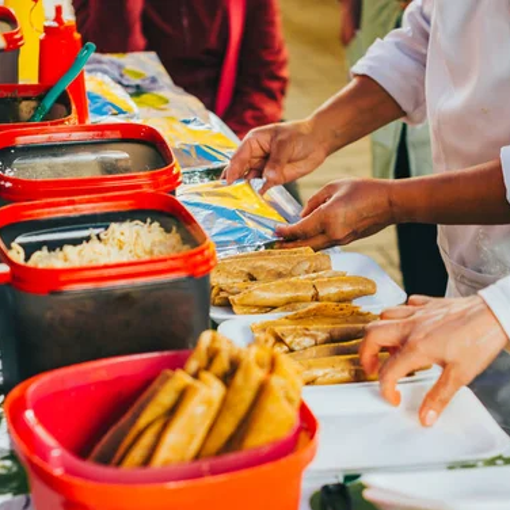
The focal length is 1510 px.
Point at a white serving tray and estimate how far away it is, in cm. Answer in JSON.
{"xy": [398, 429], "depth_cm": 130.6}
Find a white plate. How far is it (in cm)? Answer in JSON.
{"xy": [246, 337], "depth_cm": 145.9}
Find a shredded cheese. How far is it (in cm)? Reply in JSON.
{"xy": [109, 247], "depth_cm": 131.5}
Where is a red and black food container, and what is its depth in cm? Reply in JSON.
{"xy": [95, 292], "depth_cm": 124.3}
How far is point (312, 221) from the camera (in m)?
1.653
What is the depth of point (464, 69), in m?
1.670
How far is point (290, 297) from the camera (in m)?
1.538
